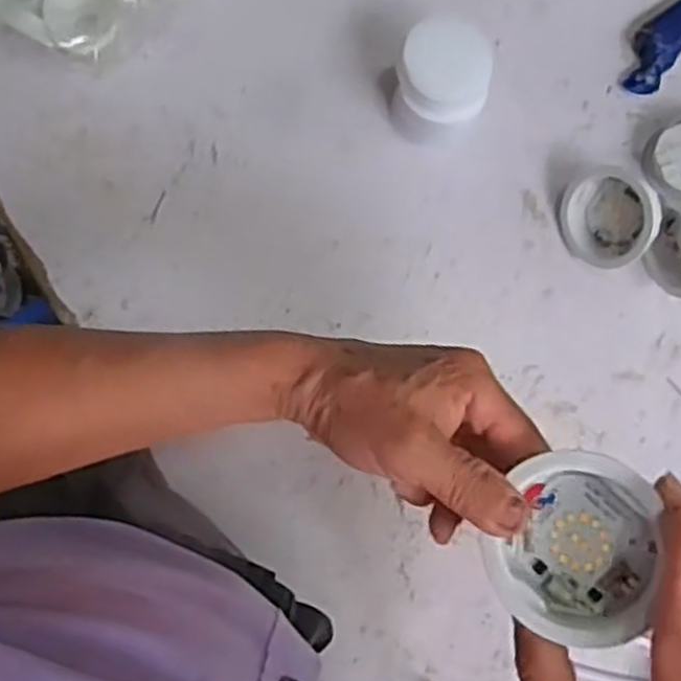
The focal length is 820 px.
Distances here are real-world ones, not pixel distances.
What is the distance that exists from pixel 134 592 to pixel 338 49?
0.446 m

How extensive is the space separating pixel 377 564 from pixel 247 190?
29.1 cm

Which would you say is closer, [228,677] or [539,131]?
[228,677]

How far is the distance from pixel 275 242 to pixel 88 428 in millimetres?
297

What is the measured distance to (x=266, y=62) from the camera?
636 mm

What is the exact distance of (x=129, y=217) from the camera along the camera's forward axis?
2.029 ft

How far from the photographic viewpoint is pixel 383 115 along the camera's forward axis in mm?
640

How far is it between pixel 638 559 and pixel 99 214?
1.463ft

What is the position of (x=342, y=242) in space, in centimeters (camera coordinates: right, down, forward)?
(0.0, -7.6, 62.5)

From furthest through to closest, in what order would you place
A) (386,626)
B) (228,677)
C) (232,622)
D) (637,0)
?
(637,0) → (386,626) → (232,622) → (228,677)

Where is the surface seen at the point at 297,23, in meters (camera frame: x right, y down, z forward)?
(-0.035, -0.255, 0.641)

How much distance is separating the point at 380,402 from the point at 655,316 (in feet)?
1.217

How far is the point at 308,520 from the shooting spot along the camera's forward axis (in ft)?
1.986

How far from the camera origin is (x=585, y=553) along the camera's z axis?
1.156 feet

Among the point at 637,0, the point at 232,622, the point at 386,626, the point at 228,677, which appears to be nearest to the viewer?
the point at 228,677

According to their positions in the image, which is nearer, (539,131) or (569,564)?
(569,564)

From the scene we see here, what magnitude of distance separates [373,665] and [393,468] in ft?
1.022

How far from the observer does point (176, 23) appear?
629 mm

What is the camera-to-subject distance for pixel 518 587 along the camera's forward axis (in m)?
0.341

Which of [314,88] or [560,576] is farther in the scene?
[314,88]

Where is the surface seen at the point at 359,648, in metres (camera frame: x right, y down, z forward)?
(0.011, 0.210, 0.590)

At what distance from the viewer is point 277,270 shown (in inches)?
24.42

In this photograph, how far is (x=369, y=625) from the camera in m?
0.592
